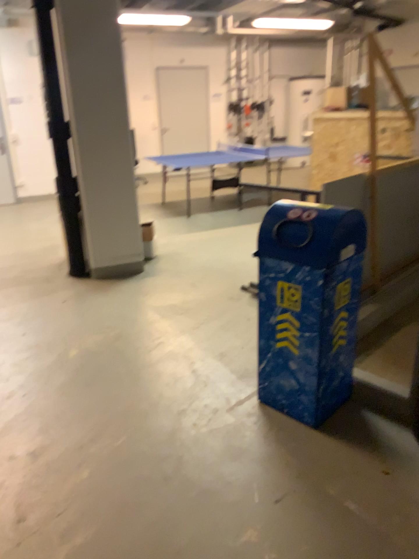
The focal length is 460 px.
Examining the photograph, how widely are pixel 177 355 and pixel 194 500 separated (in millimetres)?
1201

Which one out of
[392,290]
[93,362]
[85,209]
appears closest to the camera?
[93,362]

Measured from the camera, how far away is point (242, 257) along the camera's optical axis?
194 inches

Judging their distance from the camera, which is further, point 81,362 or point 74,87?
point 74,87

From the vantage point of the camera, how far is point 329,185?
3561 mm

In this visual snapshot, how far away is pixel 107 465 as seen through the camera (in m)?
2.12

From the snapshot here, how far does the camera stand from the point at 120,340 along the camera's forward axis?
10.7 feet

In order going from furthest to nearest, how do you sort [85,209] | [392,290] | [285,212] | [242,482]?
[85,209] → [392,290] → [285,212] → [242,482]

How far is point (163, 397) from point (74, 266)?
87.6 inches

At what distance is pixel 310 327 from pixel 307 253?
357 mm

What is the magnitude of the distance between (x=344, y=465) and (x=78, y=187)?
10.3ft

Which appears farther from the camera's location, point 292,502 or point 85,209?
point 85,209

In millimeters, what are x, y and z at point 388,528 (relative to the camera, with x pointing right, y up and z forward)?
(687, -973, 1742)

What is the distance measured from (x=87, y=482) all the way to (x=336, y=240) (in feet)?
5.06

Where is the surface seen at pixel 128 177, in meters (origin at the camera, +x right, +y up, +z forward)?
(-0.74, 0.89, 4.23)

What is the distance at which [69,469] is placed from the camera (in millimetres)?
2096

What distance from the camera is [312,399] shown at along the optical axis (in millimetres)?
2234

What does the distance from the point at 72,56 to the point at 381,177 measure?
9.01 ft

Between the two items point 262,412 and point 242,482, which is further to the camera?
point 262,412

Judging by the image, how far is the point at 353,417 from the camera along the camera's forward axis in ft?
7.84

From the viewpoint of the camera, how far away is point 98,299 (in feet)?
13.1

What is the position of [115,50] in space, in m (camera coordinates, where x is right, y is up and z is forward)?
(-0.78, 1.88, 3.86)

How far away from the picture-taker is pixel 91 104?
389cm
